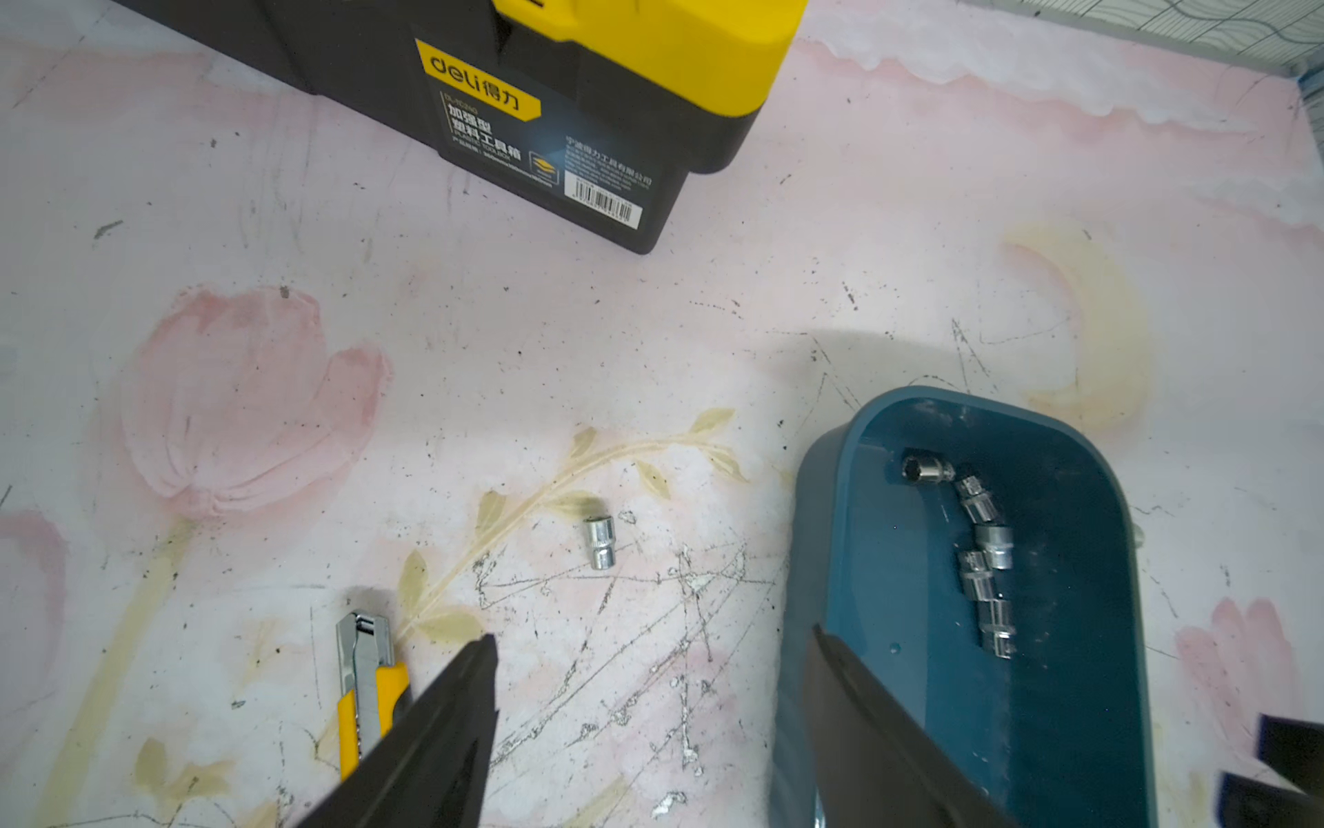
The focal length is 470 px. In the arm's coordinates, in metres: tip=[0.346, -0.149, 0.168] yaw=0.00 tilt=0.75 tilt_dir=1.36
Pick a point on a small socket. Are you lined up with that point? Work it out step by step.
Small socket: pixel (598, 542)
Going straight down, the gripper lands at: (596, 588)
Offset right in the image ≈ -0.001 m
Offset up in the image ≈ 0.022 m
Image right, in the arm's axes = (cos(yaw), sin(yaw)) = (cos(0.00), sin(0.00)) = (1.000, 0.000)
Image up, in the arm's axes = (-sin(yaw), cos(yaw)) = (0.000, 1.000)
Move = offset right × image right + offset up × image up = -0.001 × (1.000, 0.000) + 0.022 × (0.000, 1.000) = (-0.001, 0.022) m
Target = tip + move = (0.346, -0.149) + (-0.001, 0.022) = (0.345, -0.127) m
Length of the move = √((-0.001)² + 0.022²) = 0.022 m
Lined up (within 0.02 m)? 0.022 ≥ 0.02, so no
